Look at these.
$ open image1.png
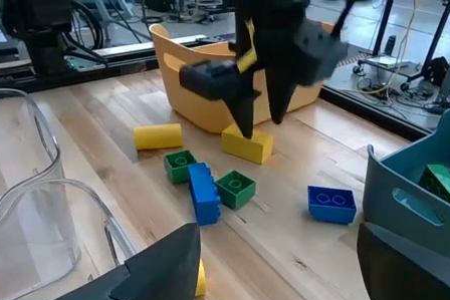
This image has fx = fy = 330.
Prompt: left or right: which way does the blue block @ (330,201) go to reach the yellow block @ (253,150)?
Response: Left

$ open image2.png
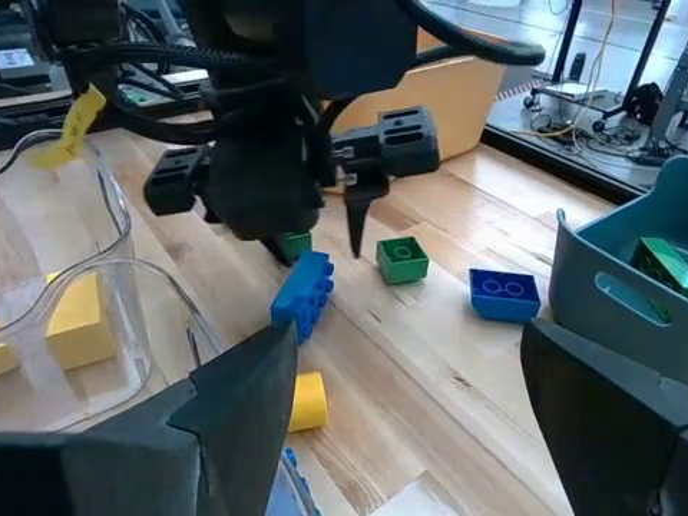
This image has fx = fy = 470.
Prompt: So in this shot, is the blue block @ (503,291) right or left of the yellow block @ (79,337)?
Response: Right

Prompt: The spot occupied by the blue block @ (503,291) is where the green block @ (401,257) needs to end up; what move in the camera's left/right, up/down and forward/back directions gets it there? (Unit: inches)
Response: Right by 3 inches, down by 1 inch, back by 1 inch

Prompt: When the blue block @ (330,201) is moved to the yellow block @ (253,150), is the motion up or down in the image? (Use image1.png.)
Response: Up

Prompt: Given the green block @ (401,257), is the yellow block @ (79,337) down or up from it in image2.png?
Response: Down

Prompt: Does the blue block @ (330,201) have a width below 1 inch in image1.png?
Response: No

